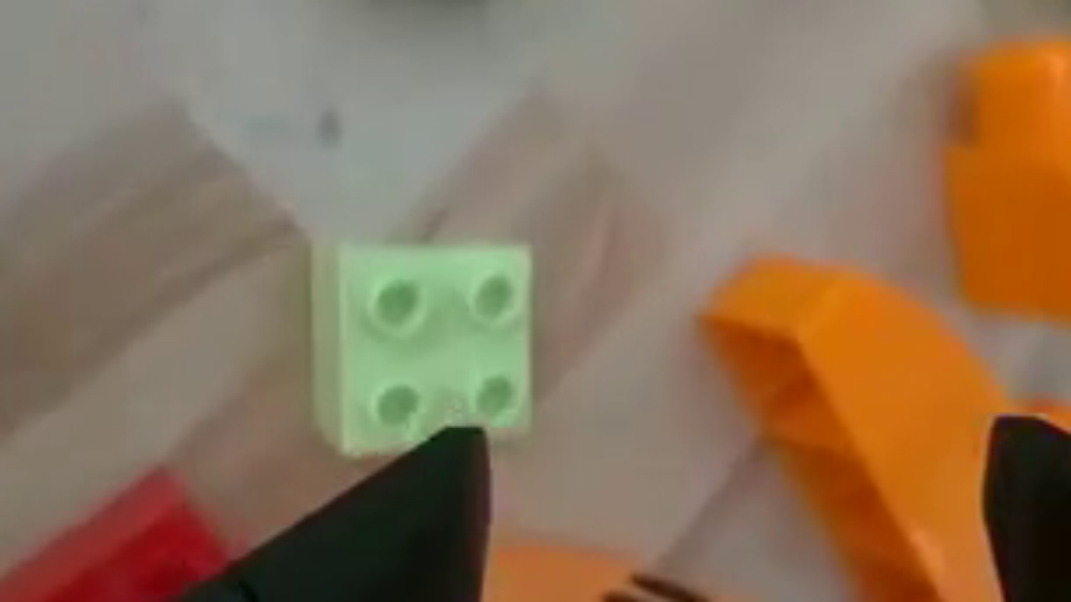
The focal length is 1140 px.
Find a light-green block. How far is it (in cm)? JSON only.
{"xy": [425, 344], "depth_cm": 17.9}
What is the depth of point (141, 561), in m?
0.16
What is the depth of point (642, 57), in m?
0.21
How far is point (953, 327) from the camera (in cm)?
26.1
